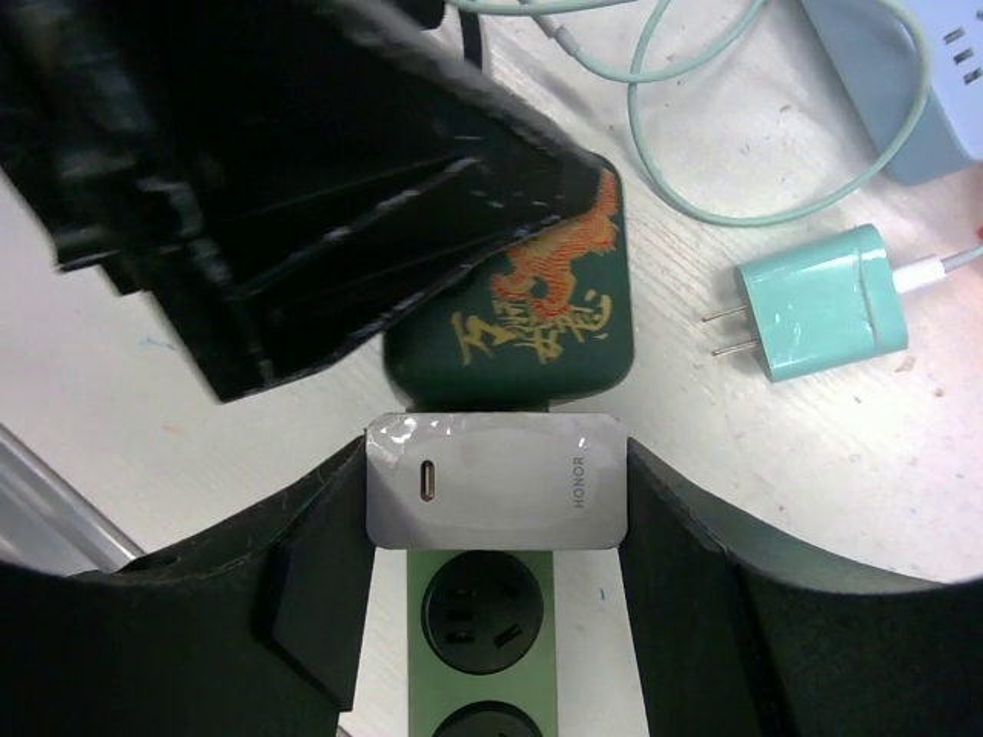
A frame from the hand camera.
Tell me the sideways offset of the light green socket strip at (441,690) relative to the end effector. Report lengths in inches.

left: 0.7 inches

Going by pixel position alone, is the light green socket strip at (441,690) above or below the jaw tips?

below

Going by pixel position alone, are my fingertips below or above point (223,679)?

above

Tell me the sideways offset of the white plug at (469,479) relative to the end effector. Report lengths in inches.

left: 0.2 inches

